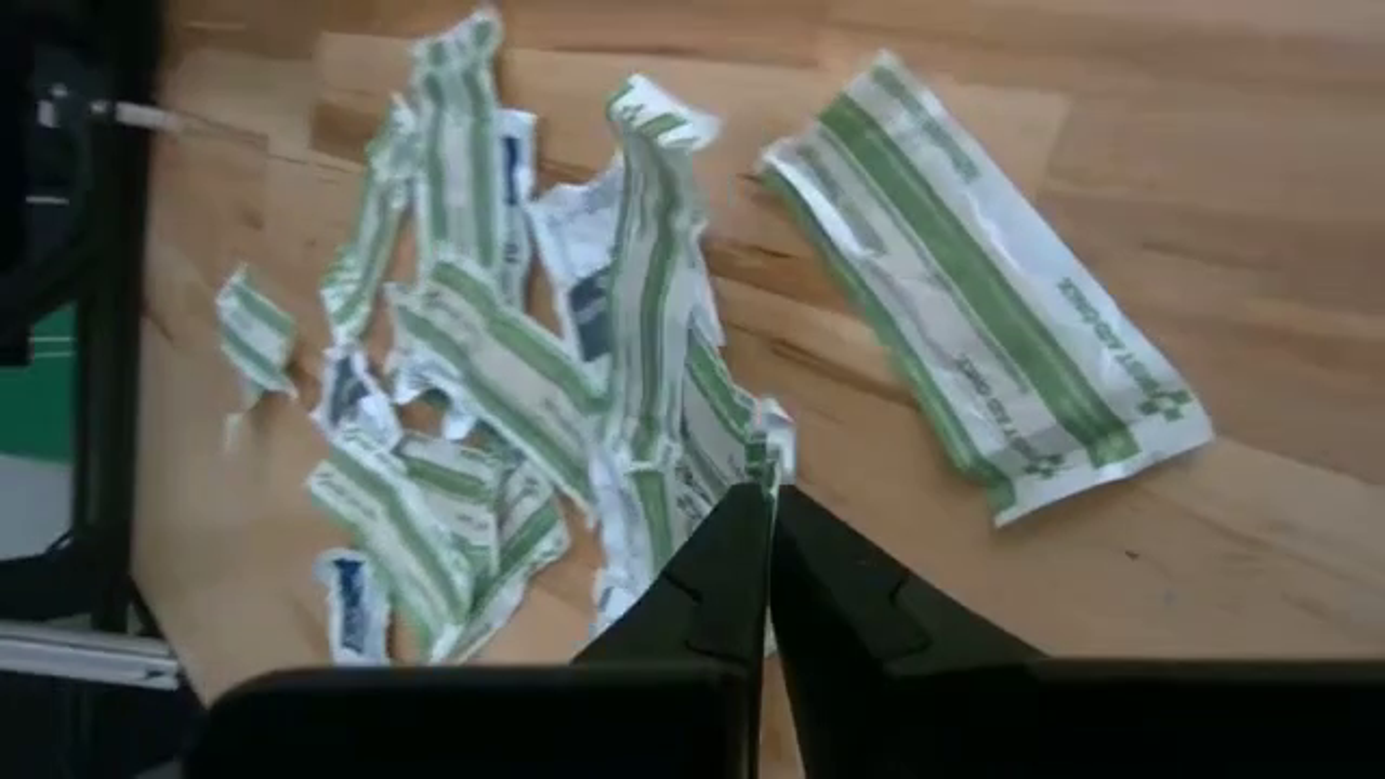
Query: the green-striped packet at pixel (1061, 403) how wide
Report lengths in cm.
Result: around 3.3 cm
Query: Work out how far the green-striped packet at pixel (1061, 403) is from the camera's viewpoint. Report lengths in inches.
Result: around 4.3 in
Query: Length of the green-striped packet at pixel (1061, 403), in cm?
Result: around 8.3 cm
